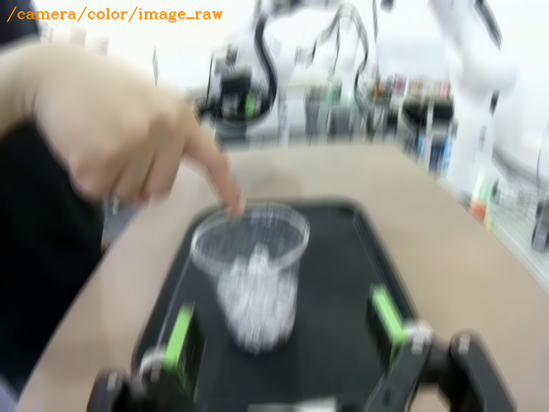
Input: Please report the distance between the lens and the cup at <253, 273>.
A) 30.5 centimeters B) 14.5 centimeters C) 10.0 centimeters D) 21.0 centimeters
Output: D
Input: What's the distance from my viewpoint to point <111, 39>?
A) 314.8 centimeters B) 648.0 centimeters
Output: A
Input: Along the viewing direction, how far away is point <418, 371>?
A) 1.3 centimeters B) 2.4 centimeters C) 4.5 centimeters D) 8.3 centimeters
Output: D
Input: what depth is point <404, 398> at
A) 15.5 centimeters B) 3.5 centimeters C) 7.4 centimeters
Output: C
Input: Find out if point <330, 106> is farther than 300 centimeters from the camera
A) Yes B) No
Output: B
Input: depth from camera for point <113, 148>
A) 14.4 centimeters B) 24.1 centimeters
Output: A
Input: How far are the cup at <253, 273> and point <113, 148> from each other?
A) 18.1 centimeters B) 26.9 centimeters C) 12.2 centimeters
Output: C
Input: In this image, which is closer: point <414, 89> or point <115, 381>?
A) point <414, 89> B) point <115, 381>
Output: B
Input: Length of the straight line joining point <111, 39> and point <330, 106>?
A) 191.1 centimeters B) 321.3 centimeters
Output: B
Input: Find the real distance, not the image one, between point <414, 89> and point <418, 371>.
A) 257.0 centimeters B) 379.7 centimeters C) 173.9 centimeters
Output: A
